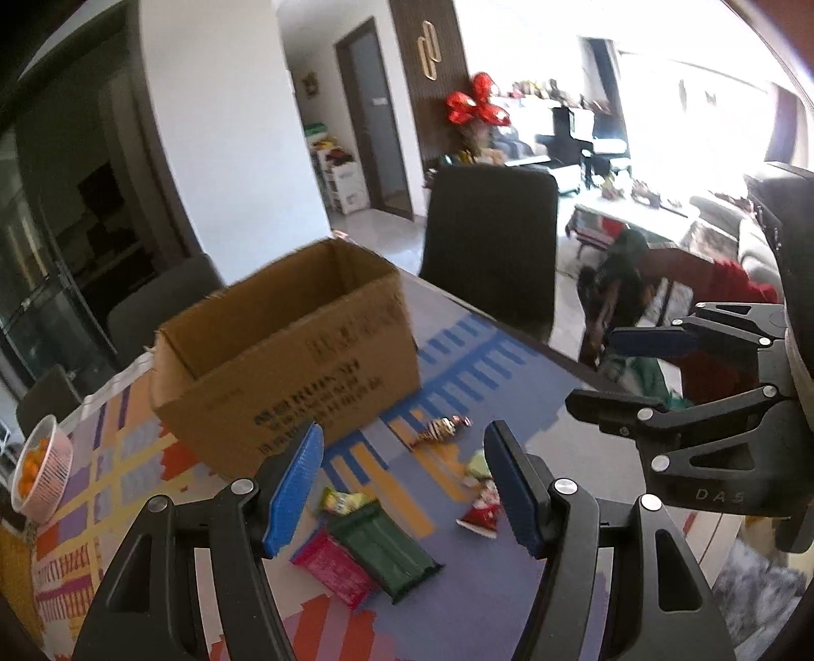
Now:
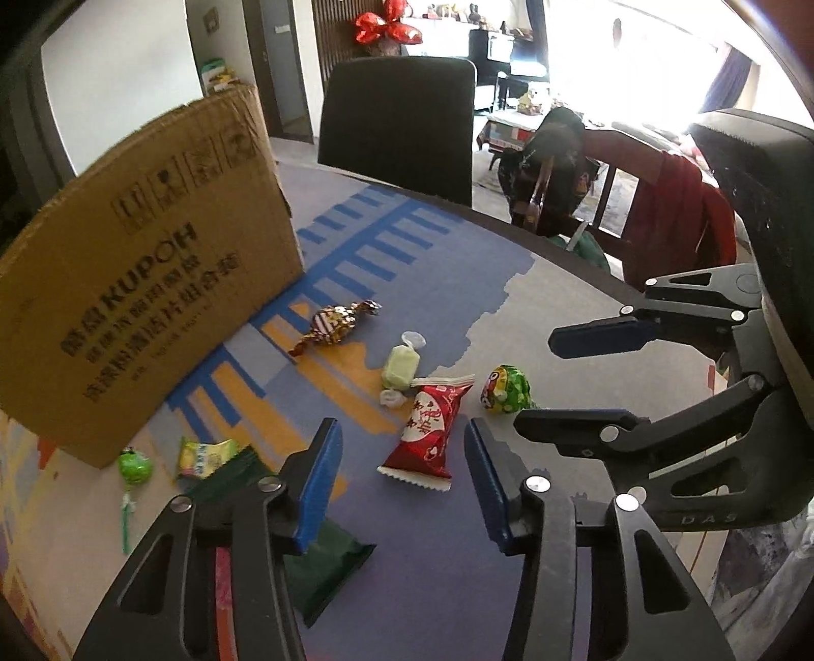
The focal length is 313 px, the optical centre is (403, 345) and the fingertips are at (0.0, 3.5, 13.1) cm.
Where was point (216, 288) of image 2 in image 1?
[364, 397]
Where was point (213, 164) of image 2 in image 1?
[375, 326]
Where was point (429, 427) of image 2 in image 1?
[490, 501]
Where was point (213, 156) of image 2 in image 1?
[375, 320]
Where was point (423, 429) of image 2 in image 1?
[486, 502]
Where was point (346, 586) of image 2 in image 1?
[421, 587]
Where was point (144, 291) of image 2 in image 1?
[319, 395]
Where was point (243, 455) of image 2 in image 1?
[372, 504]
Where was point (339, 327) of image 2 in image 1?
[445, 434]
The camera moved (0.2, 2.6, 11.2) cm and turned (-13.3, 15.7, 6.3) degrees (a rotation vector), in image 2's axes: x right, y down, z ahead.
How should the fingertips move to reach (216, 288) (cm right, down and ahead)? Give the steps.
In image 1: (364, 397)
Lens distortion: too large to triangulate
Depth: about 16.7 cm
Right of the camera: about -11.6 cm
Down from the camera: about -3.5 cm
From the fingertips = (right, down, depth) - fingertips = (-11.6, -3.5, 16.7) - (0.0, 3.5, 13.1) = (-11.6, -7.0, 3.6) cm
Between the fingers? no
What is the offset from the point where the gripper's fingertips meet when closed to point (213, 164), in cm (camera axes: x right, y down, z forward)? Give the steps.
In image 1: (375, 326)
Lens distortion: too large to triangulate
Depth: about 11.9 cm
Right of the camera: about -9.7 cm
Down from the camera: about -9.3 cm
From the fingertips = (right, down, depth) - fingertips = (-9.7, -9.3, 11.9) - (0.0, 3.5, 13.1) = (-9.7, -12.8, -1.2) cm
Between the fingers? no
